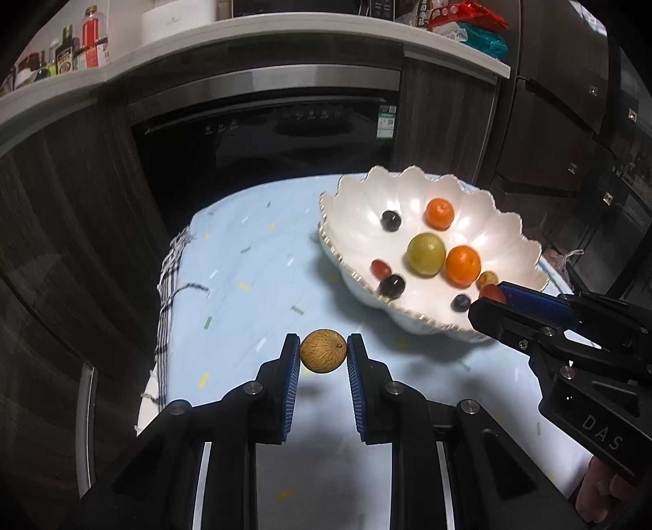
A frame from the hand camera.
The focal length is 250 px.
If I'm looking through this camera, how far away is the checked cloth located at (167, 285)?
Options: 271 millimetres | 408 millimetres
271 millimetres

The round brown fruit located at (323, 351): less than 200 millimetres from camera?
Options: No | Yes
Yes

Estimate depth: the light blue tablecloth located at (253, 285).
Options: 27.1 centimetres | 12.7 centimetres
27.1 centimetres

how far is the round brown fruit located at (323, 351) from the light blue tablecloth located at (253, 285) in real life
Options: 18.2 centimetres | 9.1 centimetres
18.2 centimetres

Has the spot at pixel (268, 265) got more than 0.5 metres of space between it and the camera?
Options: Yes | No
No

